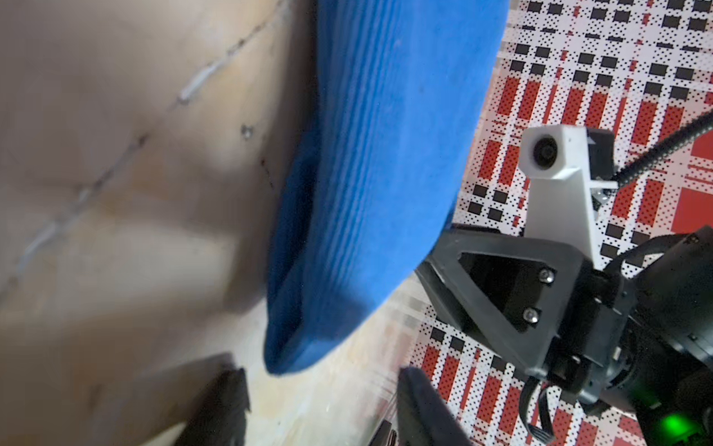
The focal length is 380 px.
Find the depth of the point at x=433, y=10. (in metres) Roughly 0.096 metres from the viewpoint.
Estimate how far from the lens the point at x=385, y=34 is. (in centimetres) It's 7.2 centimetres away.
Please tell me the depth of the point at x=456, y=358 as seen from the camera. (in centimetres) About 70.9 centimetres from the camera.
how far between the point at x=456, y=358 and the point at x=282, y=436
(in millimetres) It's about 603 millimetres.
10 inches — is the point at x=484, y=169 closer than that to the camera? No.
